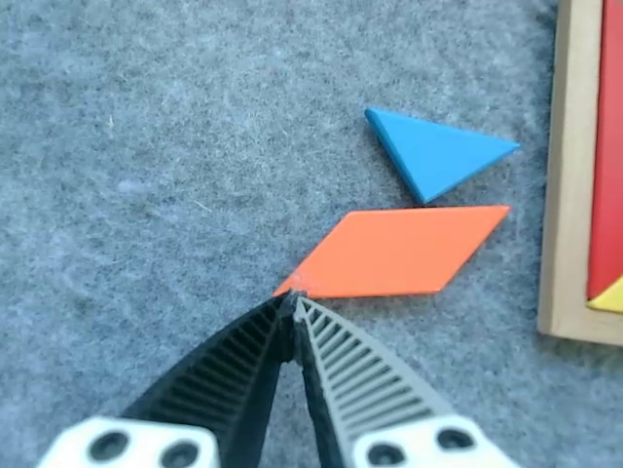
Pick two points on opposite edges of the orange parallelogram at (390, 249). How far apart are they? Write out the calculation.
Physical span ≈ 2.4 cm
Opposite edges: (389, 209), (393, 294)
Span in the image = √((393 - 389)² + (294 - 209)²) = 85 px
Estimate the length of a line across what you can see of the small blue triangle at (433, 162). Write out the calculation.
Physical span ≈ 2.3 cm
Opposite edges: (424, 202), (443, 125)
Span in the image = √((443 - 424)² + (202 - 125)²) = 79 px
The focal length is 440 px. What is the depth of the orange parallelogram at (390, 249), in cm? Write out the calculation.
Depth = focal length × physical span / span in the image = 440 × 2.4 / 85 = 12.4 cm
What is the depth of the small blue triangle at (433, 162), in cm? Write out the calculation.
Depth = focal length × physical span / span in the image = 440 × 2.3 / 79 = 12.8 cm
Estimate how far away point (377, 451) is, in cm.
7.2
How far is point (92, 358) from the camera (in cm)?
13.3
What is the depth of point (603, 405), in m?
0.132
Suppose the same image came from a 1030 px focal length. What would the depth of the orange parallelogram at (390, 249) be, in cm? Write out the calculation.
Depth = focal length × physical span / span in the image = 1030 × 2.4 / 85 = 29.1 cm
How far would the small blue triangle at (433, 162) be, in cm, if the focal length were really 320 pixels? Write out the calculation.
Depth = focal length × physical span / span in the image = 320 × 2.3 / 79 = 9.3 cm
